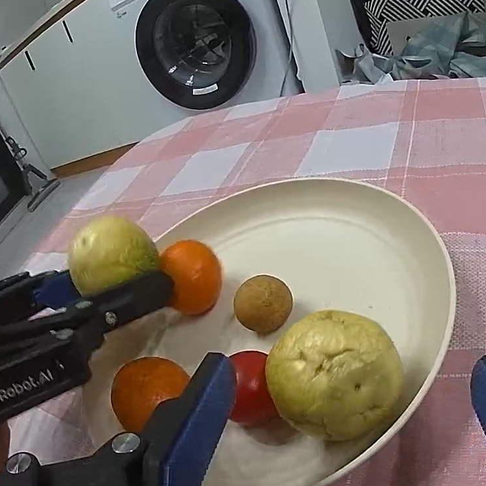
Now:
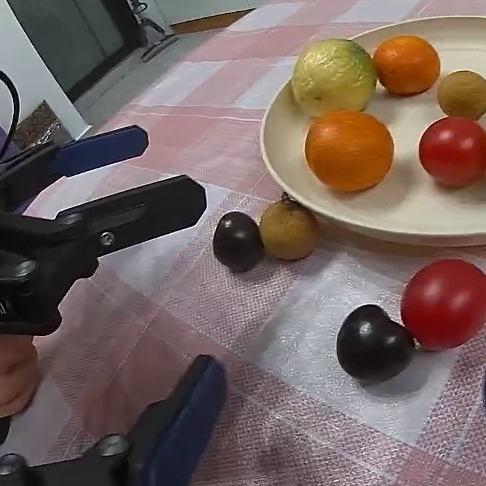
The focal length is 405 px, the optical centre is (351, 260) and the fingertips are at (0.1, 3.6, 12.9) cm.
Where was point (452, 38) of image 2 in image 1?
[264, 211]
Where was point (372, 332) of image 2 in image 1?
out of view
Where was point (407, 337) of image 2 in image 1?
out of view
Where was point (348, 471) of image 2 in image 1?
out of view
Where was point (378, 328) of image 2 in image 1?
out of view
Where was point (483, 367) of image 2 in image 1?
out of view
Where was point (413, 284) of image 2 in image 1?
out of view
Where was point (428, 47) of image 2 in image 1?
[210, 255]
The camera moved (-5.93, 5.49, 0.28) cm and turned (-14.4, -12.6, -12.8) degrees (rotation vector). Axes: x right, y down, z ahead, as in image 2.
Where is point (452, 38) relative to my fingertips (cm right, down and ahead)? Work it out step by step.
In image 1: (264, 211)
Lens distortion: too large to triangulate
Depth by eye ≈ 24.9 cm
Right of the camera ≈ 7.2 cm
Down from the camera ≈ -15.7 cm
From the fingertips = (right, down, depth) − fingertips = (7.2, -15.7, 24.9) − (0.1, 3.6, 12.9) = (7.1, -19.3, 12.0) cm
Between the fingers? no
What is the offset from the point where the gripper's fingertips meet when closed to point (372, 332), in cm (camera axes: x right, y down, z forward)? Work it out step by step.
In image 1: out of view, so can't triangulate
Depth by eye ≈ 13.0 cm
Right of the camera = (x − centre x) × depth / focal length = (372 − 351) × 13.0 / 405 = 0.7 cm
Down from the camera = (y − centre y) × depth / focal length = (332 − 260) × 13.0 / 405 = 2.3 cm
From the fingertips = (right, down, depth) − fingertips = (0.7, 2.3, 13.0) − (0.1, 3.6, 12.9) = (0.6, -1.3, 0.1) cm
Between the fingers? maybe
